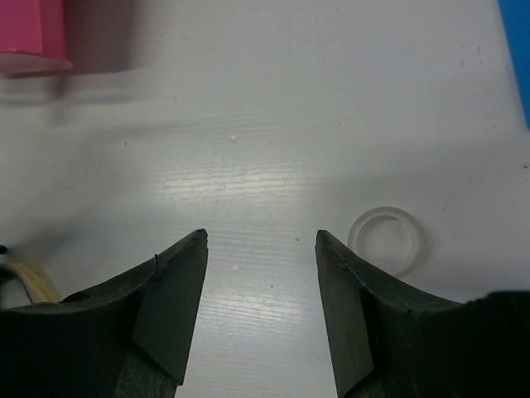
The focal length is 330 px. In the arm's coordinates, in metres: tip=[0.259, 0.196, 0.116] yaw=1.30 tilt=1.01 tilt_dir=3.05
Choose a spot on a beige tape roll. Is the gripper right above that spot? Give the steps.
Beige tape roll: at (39, 289)
Spot straight below the gripper: (305, 235)
Error right in the picture ≈ -0.251 m
Error up in the picture ≈ -0.051 m
Picture right, in the arm's axes = (cos(yaw), sin(yaw)) = (cos(1.30), sin(1.30)) = (0.267, 0.964)
Picture up, in the arm's axes = (-sin(yaw), cos(yaw)) = (-0.964, 0.267)
Move = error right * picture right + error up * picture up = -0.251 * (0.267, 0.964) + (-0.051) * (-0.964, 0.267) = (-0.018, -0.256) m
Target = tip + move = (0.259, 0.196) + (-0.018, -0.256) = (0.241, -0.060) m
Length of the move = sqrt((-0.018)^2 + (-0.256)^2) = 0.257 m
Lined up (within 0.02 m)? 0.257 >= 0.02, so no
